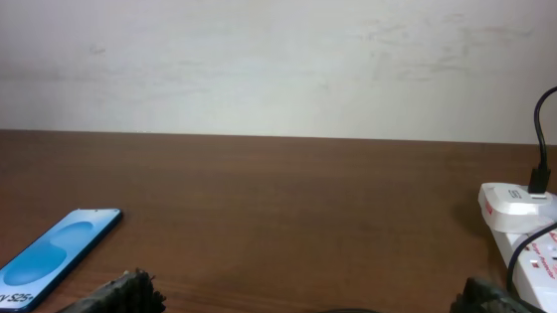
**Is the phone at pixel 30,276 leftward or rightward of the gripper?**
My answer: left.

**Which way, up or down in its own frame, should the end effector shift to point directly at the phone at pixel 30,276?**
You'd move down.

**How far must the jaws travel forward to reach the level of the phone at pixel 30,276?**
18.4 cm forward.

